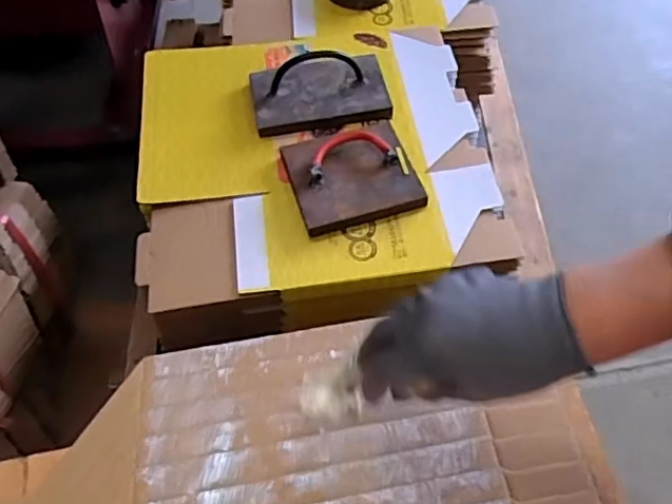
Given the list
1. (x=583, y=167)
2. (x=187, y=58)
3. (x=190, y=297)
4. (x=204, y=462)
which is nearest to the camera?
(x=204, y=462)

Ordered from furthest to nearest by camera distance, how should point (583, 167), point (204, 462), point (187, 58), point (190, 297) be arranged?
point (583, 167), point (187, 58), point (190, 297), point (204, 462)

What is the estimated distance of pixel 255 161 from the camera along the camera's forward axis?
1087mm

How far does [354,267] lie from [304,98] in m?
0.36

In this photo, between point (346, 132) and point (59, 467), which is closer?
point (59, 467)

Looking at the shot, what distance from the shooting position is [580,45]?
192.8 centimetres

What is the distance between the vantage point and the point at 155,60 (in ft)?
4.06

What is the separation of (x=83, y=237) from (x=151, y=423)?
4.003 ft

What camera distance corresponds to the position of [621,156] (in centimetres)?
164.3

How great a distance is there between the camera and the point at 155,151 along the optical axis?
109.8cm

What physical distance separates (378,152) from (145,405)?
654mm

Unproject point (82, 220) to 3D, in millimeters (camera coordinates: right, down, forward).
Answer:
(-622, -79, 1589)

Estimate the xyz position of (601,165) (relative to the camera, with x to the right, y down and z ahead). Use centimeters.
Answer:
(70.8, -23.2, 162.4)

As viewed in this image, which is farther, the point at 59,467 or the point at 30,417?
the point at 30,417

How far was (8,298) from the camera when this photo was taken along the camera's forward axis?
3.335 feet

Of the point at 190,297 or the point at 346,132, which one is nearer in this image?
the point at 190,297

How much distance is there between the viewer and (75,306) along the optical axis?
4.563 ft

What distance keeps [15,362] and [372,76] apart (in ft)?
2.52

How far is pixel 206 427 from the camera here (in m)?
0.48

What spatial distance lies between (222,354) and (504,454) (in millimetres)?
235

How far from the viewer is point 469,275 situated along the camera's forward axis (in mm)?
393

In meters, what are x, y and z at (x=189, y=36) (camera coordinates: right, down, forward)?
(-0.437, -0.647, 1.878)

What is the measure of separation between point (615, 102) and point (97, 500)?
1764 millimetres
